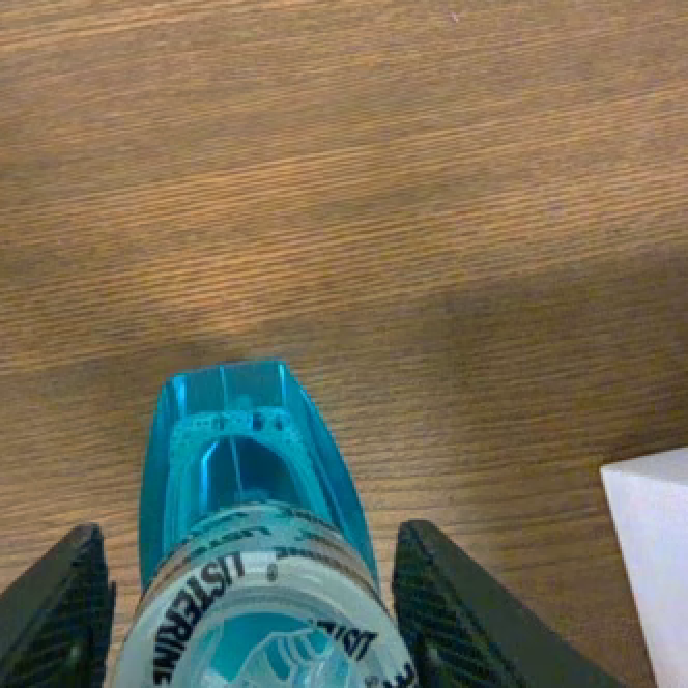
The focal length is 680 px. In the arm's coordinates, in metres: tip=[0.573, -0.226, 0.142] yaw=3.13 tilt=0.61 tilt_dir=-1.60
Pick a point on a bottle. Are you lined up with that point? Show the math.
Bottle: pixel (264, 618)
Spot straight below the gripper: (252, 558)
Gap right in the picture ≈ 0.001 m
Gap up in the picture ≈ -0.001 m
Picture right, in the arm's axes = (cos(yaw), sin(yaw)) = (cos(3.13), sin(3.13)) = (-1.000, 0.012)
Picture up, in the arm's axes = (-sin(yaw), cos(yaw)) = (-0.012, -1.000)
Move = gap right · picture right + gap up · picture up = 0.001 · (-1.000, 0.012) + (-0.001) · (-0.012, -1.000) = (-0.001, 0.001) m
New position = tip + move = (0.573, -0.226) + (-0.001, 0.001) = (0.572, -0.225) m
Distance to move = √((-0.001)² + 0.001²) = 0.001 m
Lined up (within 0.02 m)? 0.001 < 0.02, so yes
